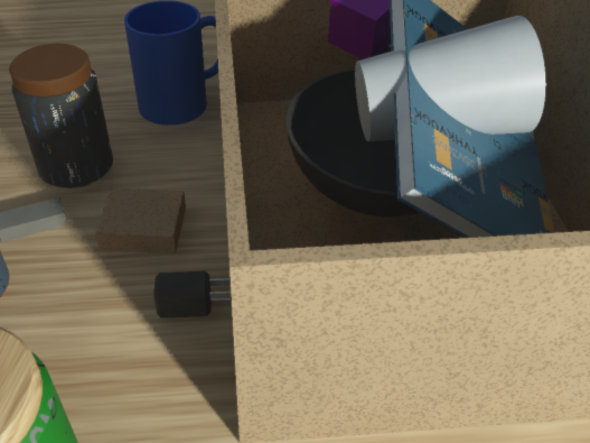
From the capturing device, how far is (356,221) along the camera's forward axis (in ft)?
1.839

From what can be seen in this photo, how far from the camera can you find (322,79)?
20.93 inches

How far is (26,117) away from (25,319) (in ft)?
0.569

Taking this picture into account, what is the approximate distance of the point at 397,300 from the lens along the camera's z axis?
324 millimetres

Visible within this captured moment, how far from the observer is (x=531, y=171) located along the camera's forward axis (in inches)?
18.70

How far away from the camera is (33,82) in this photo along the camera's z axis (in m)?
0.504

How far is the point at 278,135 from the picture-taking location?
0.649 meters

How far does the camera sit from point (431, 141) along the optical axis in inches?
15.90

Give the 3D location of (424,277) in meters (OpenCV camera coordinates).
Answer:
(0.063, 0.027, 0.314)

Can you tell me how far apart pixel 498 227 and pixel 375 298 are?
0.420 feet

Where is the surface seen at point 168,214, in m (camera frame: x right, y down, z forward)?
(-0.107, -0.006, 0.532)

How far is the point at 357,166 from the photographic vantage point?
1.775ft

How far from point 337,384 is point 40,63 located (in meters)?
0.362

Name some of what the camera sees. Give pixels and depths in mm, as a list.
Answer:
- cup (461, 80): 426 mm
- block (361, 17): 533 mm
